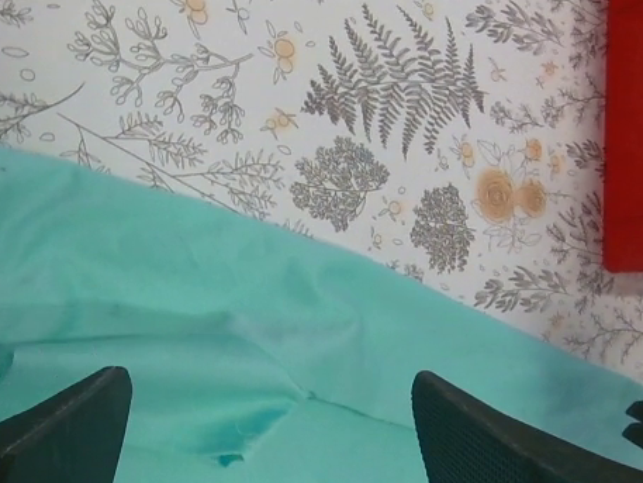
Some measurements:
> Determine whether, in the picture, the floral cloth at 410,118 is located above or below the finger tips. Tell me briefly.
The floral cloth at 410,118 appears above the finger tips in the picture.
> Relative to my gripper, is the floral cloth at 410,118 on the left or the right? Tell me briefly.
Right, no doubt.
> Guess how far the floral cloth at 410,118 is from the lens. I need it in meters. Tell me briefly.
Estimated at 0.373 metres.
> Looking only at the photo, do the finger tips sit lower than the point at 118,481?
No.
